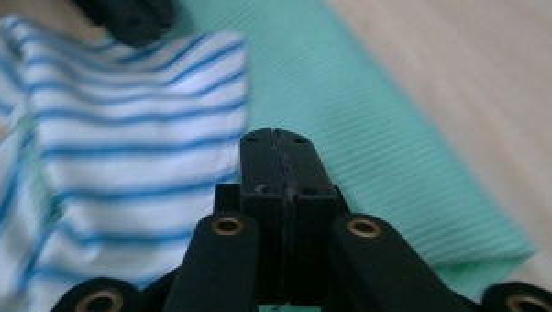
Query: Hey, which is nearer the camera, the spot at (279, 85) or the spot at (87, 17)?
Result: That's the spot at (87, 17).
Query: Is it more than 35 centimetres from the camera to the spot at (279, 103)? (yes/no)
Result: No.
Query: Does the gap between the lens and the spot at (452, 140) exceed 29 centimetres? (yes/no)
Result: No.
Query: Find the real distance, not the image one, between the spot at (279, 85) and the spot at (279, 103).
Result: Roughly 0.9 centimetres in a straight line.
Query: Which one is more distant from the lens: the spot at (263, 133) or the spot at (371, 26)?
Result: My answer is the spot at (371, 26).
